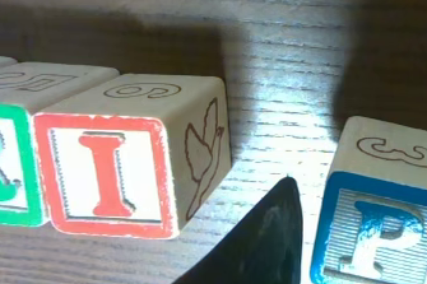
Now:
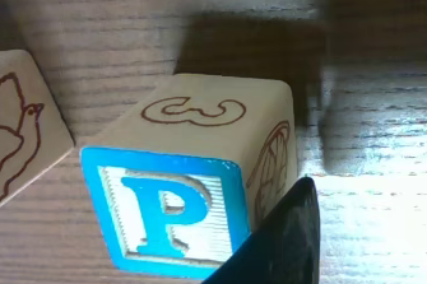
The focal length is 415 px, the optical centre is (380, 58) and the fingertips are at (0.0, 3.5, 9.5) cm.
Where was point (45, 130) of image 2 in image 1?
[222, 150]
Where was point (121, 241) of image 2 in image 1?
[324, 258]
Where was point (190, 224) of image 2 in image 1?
[396, 250]
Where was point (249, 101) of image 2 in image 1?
out of view
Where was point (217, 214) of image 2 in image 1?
[424, 243]
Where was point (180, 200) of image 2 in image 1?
[397, 227]
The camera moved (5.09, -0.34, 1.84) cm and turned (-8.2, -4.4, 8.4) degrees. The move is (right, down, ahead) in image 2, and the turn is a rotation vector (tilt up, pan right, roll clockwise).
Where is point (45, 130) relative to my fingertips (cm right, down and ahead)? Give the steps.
Match in image 1: (222, 150)
Lens distortion: small
Corrected for the turn = (222, 150) rotated by (8.2, 4.4, -8.4) degrees = (271, 107)
Parallax in x = 271 - 45 = 226 px
Pixels from centre = 271 - 380 = -109 px
Depth = (focal length * move right - pixels from centre * move ahead) / parallax = (415 * 5.09 - (-109) * 1.84) / 226 = (2112.35 - (-200.56)) / 226 = 2312.91 / 226 = 10.2 cm
Right of the camera ≈ -8.4 cm
Down from the camera ≈ 1.8 cm
Offset = (right, down, depth) - fingertips = (-8.4, 1.8, 10.2) - (0.0, 3.5, 9.5) = (-8.4, -1.7, 0.7) cm
Between the fingers? no
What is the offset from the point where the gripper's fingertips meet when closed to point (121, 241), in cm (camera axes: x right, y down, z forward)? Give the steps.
Match in image 1: (324, 258)
Lens distortion: small
Corrected for the turn = (324, 258) rotated by (8.2, 4.4, -8.4) degrees = (382, 192)
Parallax in x = 382 - 121 = 261 px
Pixels from centre = 382 - 380 = 2 px
Depth = (focal length * move right - pixels from centre * move ahead) / parallax = (415 * 5.09 - 2 * 1.84) / 261 = (2112.35 - 3.68) / 261 = 2108.67 / 261 = 8.1 cm
Right of the camera = (x - centre x) * depth / focal length = (121 - 380) * 8.1 / 415 = -5.1 cm
Down from the camera = (y - centre y) * depth / focal length = (241 - 58) * 8.1 / 415 = 3.6 cm
Offset = (right, down, depth) - fingertips = (-5.1, 3.6, 8.1) - (0.0, 3.5, 9.5) = (-5.1, 0.1, -1.4) cm
Between the fingers? no
